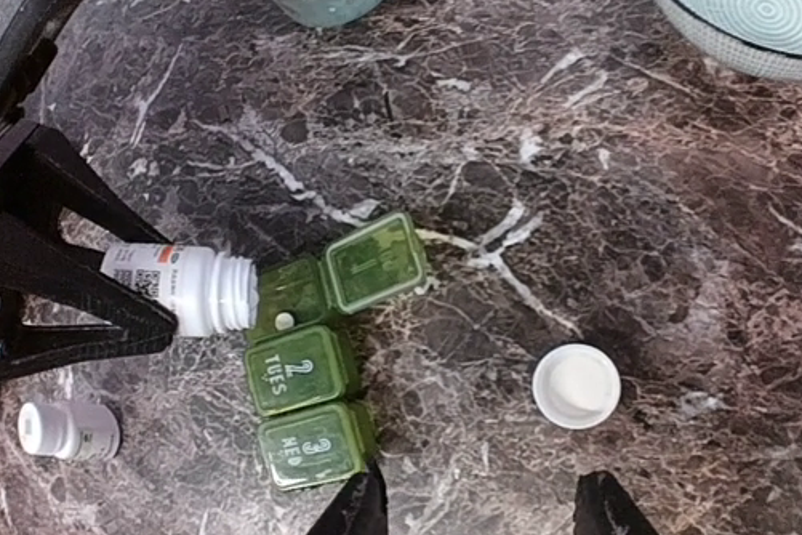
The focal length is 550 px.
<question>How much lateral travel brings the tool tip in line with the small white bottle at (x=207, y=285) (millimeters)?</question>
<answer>left 92</answer>
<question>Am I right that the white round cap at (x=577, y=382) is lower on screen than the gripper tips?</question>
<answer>no</answer>
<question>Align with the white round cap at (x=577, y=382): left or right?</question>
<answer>right</answer>
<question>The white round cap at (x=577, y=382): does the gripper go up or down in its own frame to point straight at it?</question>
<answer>down</answer>
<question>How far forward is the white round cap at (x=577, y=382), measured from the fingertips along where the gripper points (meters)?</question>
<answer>0.078</answer>
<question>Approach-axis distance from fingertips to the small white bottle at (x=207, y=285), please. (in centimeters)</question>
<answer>8.1</answer>
